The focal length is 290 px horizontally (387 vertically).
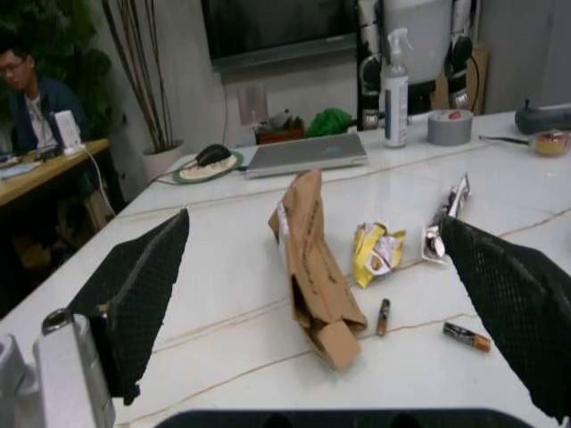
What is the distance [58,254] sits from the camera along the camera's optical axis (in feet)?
6.740

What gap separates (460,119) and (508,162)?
0.473 ft

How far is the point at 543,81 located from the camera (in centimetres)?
154.5

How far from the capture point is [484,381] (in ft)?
0.865

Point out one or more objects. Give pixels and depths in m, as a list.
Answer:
- wrapper [376,252]: 0.388 m

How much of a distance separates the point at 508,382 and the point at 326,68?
2390 mm

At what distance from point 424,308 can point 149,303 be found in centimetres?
33.2

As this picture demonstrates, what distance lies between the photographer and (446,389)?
26.4cm

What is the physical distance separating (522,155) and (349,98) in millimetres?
1985

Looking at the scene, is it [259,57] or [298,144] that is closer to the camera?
[298,144]

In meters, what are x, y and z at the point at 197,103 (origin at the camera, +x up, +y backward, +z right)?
(0.757, -2.585, -0.765)

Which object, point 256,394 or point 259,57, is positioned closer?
point 256,394

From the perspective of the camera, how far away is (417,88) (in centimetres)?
94.0

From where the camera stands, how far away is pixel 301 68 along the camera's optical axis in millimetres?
2418

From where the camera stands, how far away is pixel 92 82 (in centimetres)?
238.8

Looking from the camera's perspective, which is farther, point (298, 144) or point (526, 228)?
point (298, 144)

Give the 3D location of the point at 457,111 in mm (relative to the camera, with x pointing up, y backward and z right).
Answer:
(209, -759, 461)

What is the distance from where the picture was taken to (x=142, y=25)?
7.773 feet
